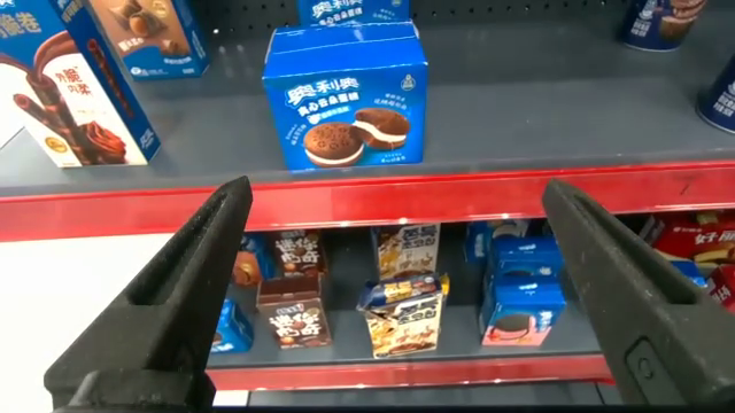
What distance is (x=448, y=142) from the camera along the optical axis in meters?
0.332

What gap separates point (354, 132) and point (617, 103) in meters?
0.269

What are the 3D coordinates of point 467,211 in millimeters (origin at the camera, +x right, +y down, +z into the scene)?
(86, 0, 324)

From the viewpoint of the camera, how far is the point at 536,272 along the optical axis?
1.943 ft

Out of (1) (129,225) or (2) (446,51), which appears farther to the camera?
(2) (446,51)

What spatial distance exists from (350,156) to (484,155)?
0.373 feet

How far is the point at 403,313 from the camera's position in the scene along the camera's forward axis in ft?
1.891

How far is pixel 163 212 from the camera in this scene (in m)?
0.332

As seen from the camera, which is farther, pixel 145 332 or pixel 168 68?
pixel 168 68

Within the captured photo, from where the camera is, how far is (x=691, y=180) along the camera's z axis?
1.028ft

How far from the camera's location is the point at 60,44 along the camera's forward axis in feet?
0.844

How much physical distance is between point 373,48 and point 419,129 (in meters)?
0.067

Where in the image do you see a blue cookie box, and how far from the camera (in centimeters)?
[345,98], 26.0 centimeters

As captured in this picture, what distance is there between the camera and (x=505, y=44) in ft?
1.499

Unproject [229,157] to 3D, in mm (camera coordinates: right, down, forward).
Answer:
(-125, -48, 337)

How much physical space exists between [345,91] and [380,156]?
6.5cm

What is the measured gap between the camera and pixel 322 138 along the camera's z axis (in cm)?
28.6

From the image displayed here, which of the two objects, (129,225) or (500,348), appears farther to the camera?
(500,348)
